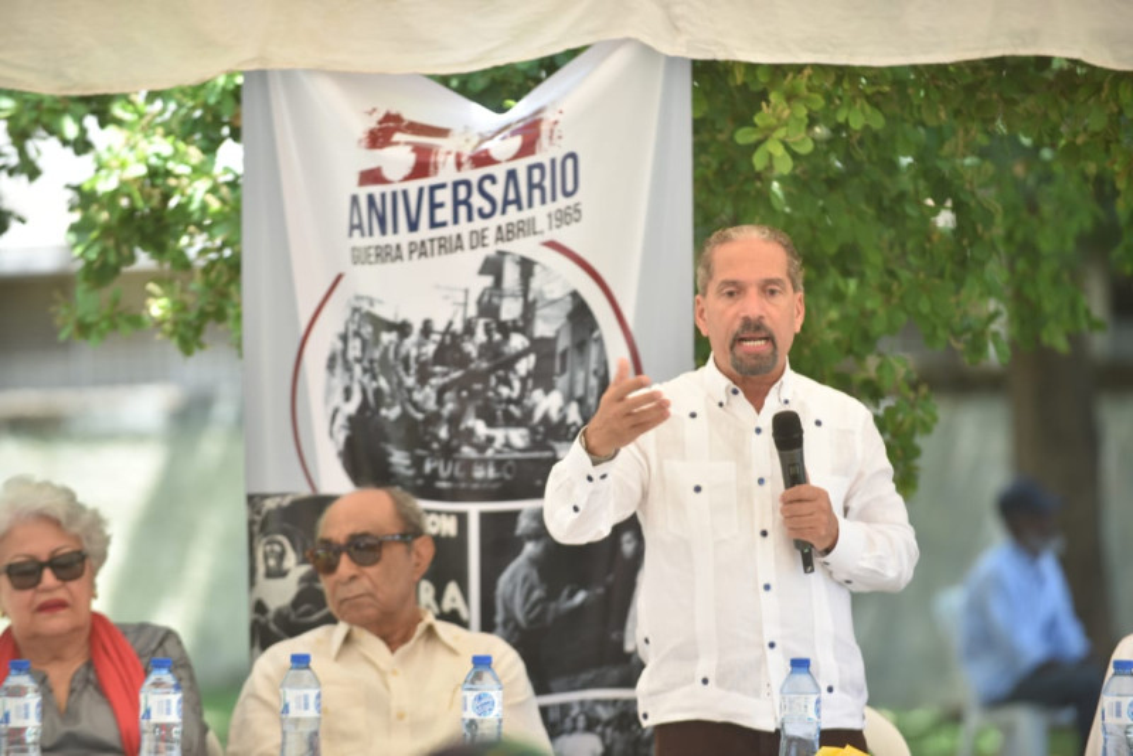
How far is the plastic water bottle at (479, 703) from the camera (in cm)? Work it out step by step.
Endpoints: (481, 654), (482, 740)
Physical span ≈ 21.7 cm
Span in pixels = sqrt((482 - 481)^2 + (740 - 654)^2) = 86 px
Focal length ≈ 3130 px
Distance from the camera = focal length * physical span / span in pixels = 3130 * 21.7 / 86 = 789.8 cm
